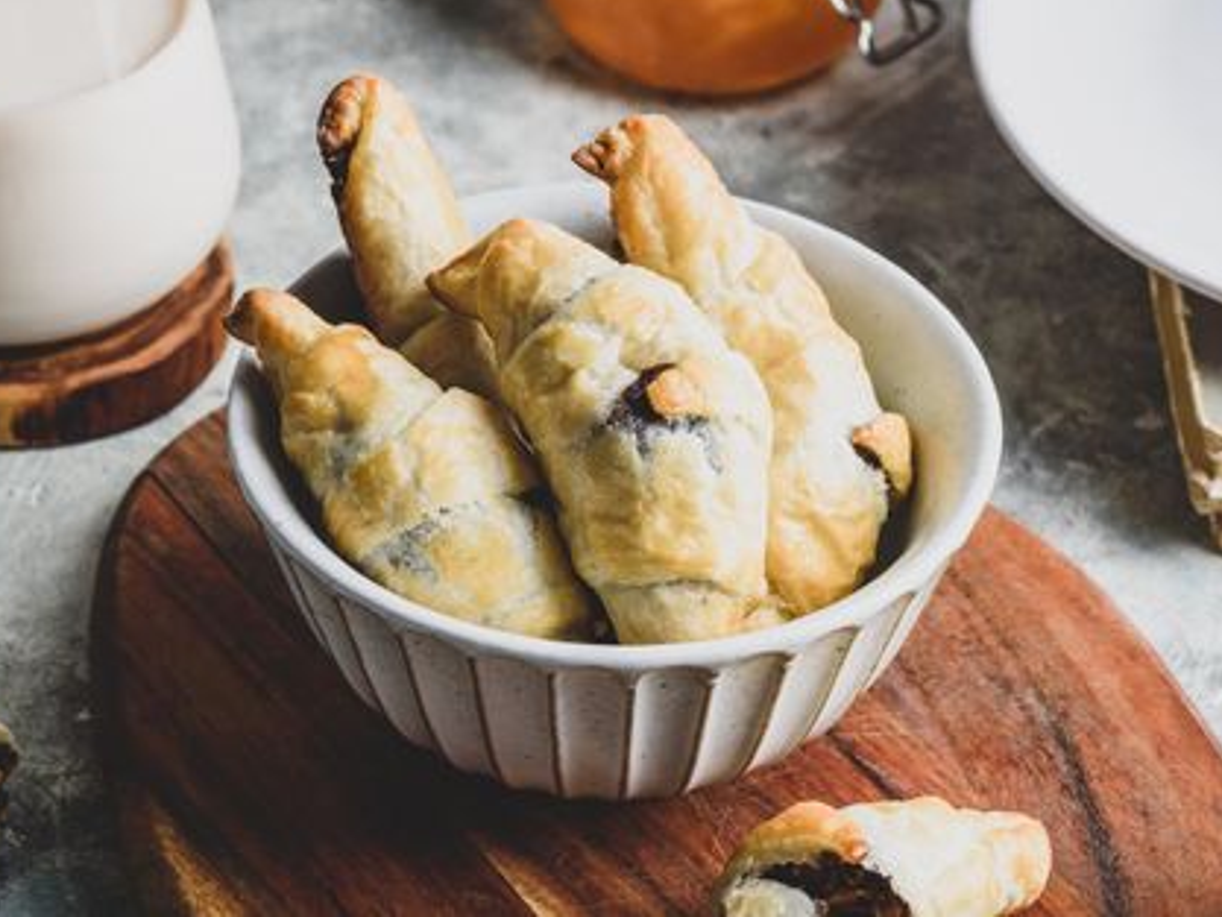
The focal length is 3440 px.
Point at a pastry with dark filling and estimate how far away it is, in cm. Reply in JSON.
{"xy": [780, 347], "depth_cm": 68.5}
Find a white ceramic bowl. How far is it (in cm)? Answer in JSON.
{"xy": [657, 684], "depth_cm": 65.2}
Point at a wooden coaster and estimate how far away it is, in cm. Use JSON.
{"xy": [33, 373], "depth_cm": 83.4}
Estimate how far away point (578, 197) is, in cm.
73.3
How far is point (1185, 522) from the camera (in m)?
0.814
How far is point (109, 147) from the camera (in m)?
0.796
